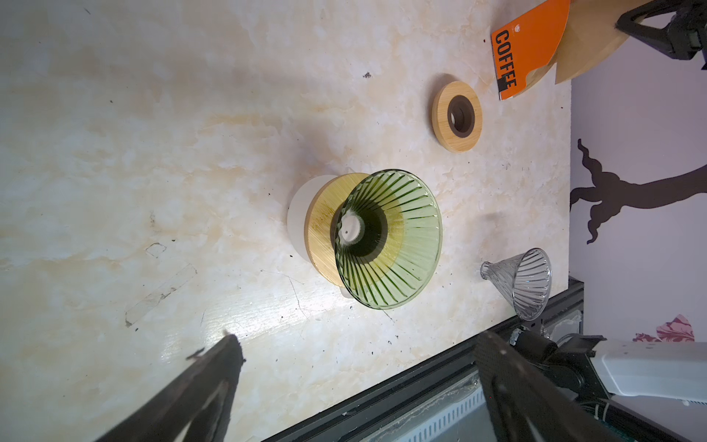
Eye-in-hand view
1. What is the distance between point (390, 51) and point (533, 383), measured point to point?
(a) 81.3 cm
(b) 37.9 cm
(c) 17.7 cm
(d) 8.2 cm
b
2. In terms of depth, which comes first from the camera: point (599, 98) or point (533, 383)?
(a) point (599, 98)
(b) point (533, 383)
b
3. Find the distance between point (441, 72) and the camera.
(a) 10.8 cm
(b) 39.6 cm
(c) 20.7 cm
b
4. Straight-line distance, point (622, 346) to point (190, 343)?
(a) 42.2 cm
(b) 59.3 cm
b
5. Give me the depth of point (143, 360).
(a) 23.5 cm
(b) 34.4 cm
a
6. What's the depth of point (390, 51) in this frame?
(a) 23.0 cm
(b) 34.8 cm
b
